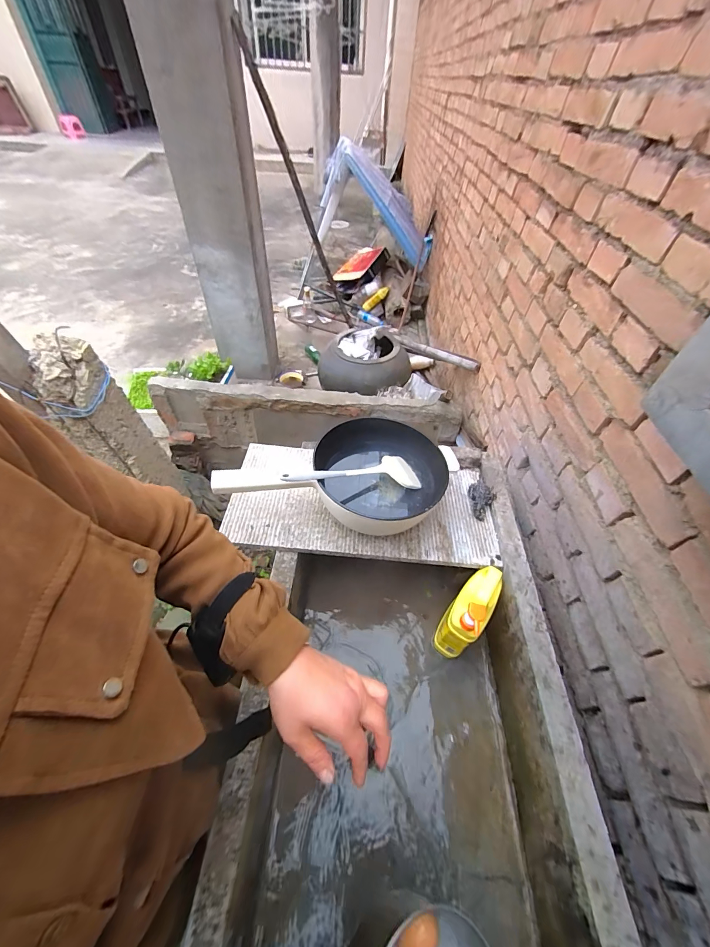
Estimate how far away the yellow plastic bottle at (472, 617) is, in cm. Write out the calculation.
Edges: (500, 569), (442, 655)
Actual size: about 21.8 cm
Size in the image = sqrt((500 - 442)^2 + (655 - 569)^2) = 104 px
Focal length: about 340 px
Distance from the camera = focal length * actual size / size in the image = 340 * 21.8 / 104 = 71.3 cm
